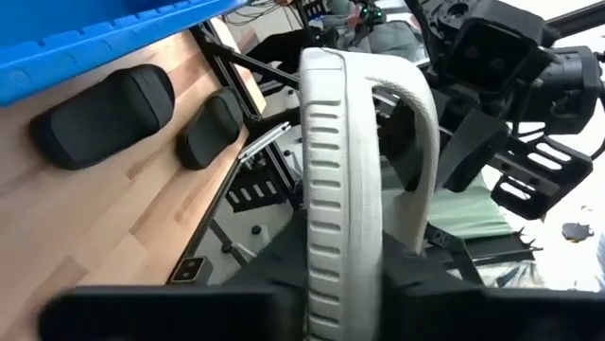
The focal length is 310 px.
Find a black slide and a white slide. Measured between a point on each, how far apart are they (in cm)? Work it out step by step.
Black slide: at (120, 110), depth ≈ 41.1 cm
White slide: at (341, 74), depth ≈ 8.6 cm
Offset across the image ≈ 26.5 cm
Depth offset = 41.1 − 8.6 = 32.5 cm
Distance = √(offset across the image² + depth offset²) = √(26.5² + 32.5²) = 41.9 cm
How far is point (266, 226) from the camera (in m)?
2.617
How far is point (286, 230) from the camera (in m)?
0.086
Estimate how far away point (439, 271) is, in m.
0.065
